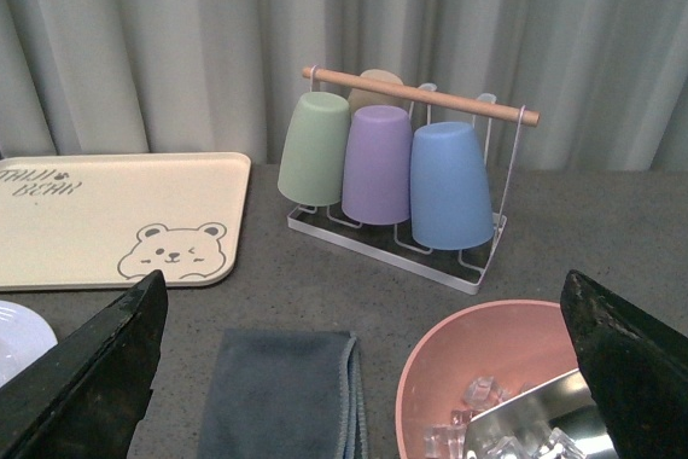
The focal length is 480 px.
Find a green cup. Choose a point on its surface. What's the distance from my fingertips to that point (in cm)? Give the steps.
Where the fingertips would meet: at (353, 283), depth: about 10.0 cm
Green cup: at (319, 129), depth: about 48.4 cm
Forward = object depth - fingertip depth = 48.4 - 10.0 = 38.4 cm
Right of the fingertips: about -0.4 cm
Down from the fingertips: about -6.8 cm
Straight-line distance = sqrt(forward^2 + right^2 + down^2) = sqrt(38.4^2 + (-0.4)^2 + (-6.8)^2) = 39.0 cm
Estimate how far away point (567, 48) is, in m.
0.63
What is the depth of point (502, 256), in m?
0.53
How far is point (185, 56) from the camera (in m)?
0.64
